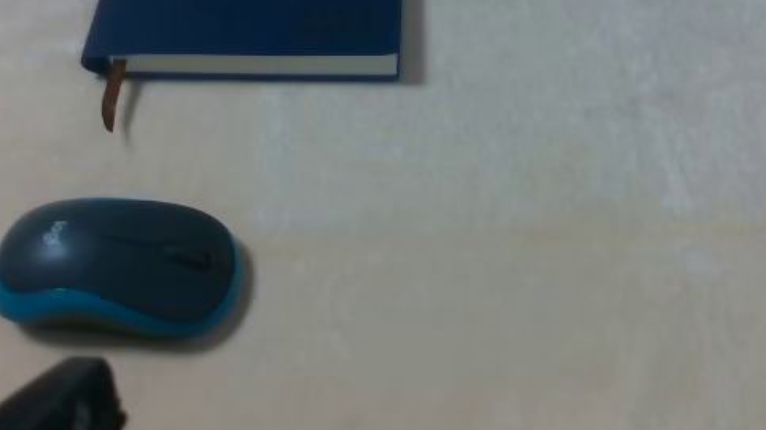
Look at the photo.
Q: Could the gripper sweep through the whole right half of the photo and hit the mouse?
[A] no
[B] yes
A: A
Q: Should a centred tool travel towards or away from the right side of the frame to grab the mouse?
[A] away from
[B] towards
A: A
